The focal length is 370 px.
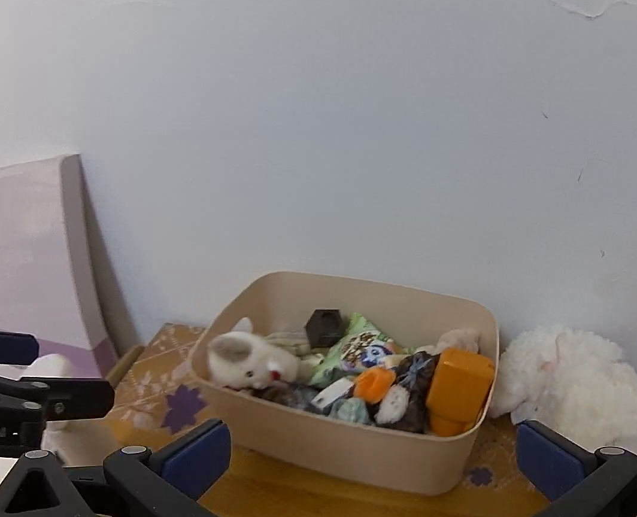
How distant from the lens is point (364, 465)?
29.9cm

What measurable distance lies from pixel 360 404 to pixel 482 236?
22.4 centimetres

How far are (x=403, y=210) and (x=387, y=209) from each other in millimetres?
18

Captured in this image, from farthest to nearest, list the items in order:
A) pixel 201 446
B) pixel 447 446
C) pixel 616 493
pixel 447 446 → pixel 201 446 → pixel 616 493

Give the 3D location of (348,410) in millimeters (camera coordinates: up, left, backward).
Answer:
(-145, -26, -334)

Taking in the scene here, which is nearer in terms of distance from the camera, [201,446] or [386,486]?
[201,446]

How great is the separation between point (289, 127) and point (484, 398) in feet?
1.149

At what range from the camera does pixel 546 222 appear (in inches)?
13.69

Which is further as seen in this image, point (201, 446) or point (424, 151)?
point (424, 151)

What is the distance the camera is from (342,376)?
379mm

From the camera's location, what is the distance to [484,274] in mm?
398

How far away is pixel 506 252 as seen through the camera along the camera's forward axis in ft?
1.245

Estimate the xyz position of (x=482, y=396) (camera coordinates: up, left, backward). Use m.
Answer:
(-0.126, -0.150, -0.300)

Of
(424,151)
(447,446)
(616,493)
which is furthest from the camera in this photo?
(424,151)

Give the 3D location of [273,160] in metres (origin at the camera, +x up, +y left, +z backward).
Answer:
(0.116, 0.055, -0.426)

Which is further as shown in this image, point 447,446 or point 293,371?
point 293,371

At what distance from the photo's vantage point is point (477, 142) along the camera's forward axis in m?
0.344

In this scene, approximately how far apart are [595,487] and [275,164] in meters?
0.424

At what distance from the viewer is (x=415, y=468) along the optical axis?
277 mm

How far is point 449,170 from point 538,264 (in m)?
0.150

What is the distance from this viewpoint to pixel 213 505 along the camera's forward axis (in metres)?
0.314

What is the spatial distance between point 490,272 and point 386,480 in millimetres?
258

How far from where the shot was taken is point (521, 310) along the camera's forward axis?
39.5 cm
